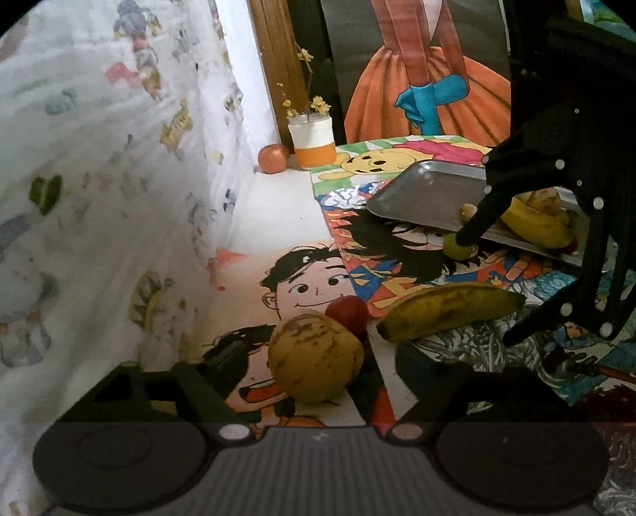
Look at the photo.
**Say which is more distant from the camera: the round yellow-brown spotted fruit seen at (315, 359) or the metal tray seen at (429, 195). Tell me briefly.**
The metal tray, I'd say.

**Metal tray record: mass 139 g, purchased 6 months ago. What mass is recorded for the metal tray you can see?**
139 g

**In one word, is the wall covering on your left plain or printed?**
Printed

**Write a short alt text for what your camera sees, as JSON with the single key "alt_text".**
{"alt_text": "Fruit and a metal tray on a surface covered with colourful cartoon pictures, with black gripper parts in the foreground."}

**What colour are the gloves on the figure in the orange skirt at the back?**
The gloves are blue.

